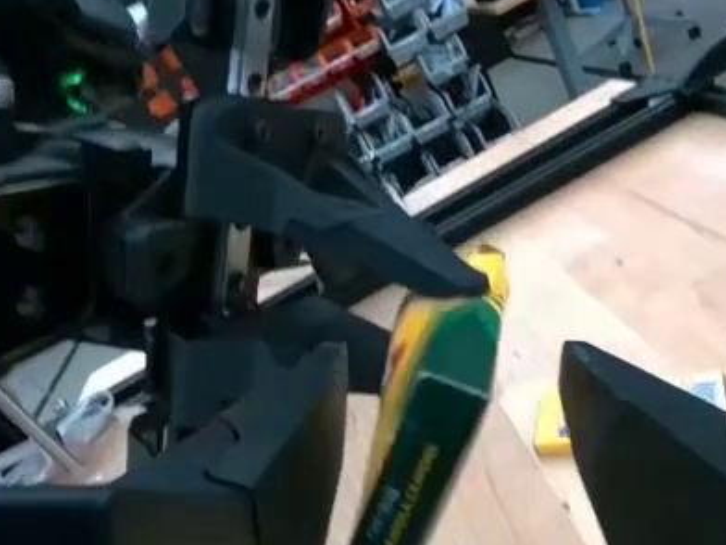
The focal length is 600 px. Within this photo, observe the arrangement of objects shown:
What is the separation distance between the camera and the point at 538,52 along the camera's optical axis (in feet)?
11.271

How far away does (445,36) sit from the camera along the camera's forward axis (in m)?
1.980

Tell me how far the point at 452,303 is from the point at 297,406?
63 millimetres

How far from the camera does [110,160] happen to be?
0.548 feet

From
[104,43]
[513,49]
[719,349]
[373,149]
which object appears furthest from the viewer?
[513,49]

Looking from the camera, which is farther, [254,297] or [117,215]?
[254,297]

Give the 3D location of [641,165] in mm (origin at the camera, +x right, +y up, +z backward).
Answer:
(245, 94, -511)

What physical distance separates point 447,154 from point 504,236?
67.63 inches

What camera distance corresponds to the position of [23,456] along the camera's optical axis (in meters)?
0.503

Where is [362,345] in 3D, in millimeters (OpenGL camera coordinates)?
(0, -21, -173)

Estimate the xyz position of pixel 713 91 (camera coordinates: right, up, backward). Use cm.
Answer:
(31.9, 16.4, -52.1)

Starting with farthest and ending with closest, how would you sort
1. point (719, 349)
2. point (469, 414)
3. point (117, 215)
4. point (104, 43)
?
point (719, 349)
point (104, 43)
point (117, 215)
point (469, 414)

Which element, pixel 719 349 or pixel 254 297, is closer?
pixel 254 297

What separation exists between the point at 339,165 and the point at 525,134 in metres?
0.543

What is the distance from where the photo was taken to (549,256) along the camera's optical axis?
0.472m

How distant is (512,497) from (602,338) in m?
0.121

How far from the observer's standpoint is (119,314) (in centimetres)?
17.9

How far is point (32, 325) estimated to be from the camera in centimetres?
15.6

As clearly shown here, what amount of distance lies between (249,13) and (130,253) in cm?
7.1

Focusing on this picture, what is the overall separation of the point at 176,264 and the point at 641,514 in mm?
138

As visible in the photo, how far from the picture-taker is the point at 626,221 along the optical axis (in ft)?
1.495

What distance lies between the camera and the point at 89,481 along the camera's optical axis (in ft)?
1.539

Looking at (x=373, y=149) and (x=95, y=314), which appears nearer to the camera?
(x=95, y=314)
